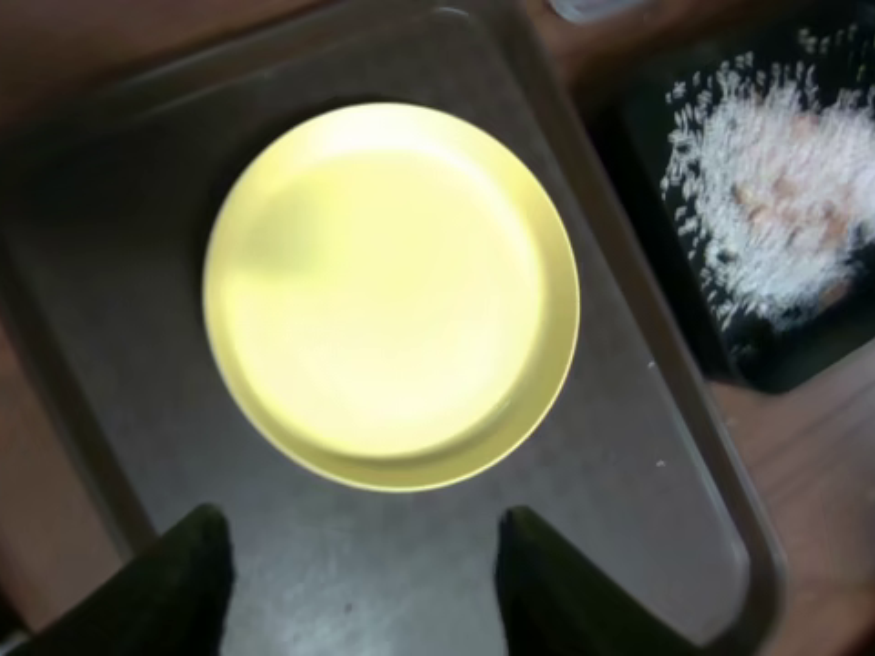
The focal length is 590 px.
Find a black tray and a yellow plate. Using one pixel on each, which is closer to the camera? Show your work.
Black tray: at (90, 197), depth ≈ 27.5 cm
Yellow plate: at (391, 288), depth ≈ 30.3 cm
Compare the depths: 27.5 < 30.3
Closer: black tray
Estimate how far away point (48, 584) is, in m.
0.26
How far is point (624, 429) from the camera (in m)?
0.33
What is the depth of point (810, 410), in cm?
35.6
